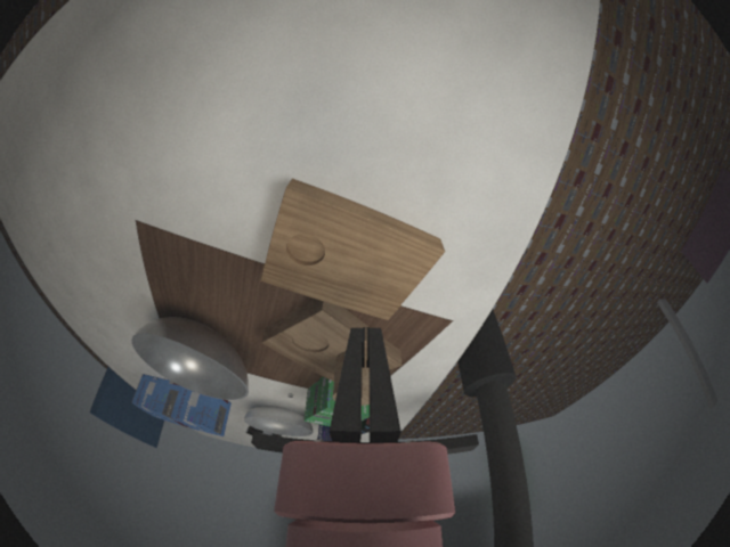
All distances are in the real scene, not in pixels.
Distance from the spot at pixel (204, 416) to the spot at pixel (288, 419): 0.172m
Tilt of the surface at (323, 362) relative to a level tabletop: 0 degrees
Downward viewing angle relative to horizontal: 47 degrees
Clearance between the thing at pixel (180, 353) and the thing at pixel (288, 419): 0.133m
